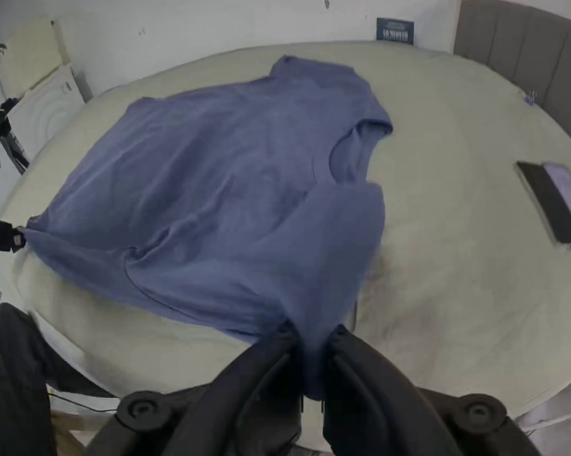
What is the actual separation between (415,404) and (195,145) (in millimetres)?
339

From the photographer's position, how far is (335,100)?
12.65 inches

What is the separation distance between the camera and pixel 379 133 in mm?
277

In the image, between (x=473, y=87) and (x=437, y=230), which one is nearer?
(x=437, y=230)

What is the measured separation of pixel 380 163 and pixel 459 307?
0.592 ft

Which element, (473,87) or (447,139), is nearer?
(447,139)

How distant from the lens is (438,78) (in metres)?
0.385

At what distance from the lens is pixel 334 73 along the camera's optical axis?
1.212 feet

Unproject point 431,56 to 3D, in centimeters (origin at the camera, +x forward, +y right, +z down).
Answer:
(51.7, 46.8, -57.9)

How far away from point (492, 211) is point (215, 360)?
0.311 m

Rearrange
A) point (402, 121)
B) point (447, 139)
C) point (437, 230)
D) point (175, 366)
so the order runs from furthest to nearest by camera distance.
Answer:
point (402, 121) > point (447, 139) > point (437, 230) > point (175, 366)

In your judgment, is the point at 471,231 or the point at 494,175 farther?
the point at 494,175

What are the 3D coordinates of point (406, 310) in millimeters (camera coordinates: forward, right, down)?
(157, 94, 67)

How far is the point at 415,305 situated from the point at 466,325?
0.050 metres

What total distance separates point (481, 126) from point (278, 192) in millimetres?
353

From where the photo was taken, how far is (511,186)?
0.193 meters

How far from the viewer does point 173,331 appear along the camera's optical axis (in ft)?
0.578

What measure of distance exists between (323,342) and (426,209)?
0.185 m

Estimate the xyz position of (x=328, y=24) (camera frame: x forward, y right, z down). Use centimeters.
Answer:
(74.0, 15.5, -90.1)

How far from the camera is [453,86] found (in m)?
0.352

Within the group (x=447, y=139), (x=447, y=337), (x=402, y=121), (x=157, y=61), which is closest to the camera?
(x=447, y=337)

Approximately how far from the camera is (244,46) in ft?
2.831

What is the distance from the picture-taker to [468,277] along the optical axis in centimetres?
15.7
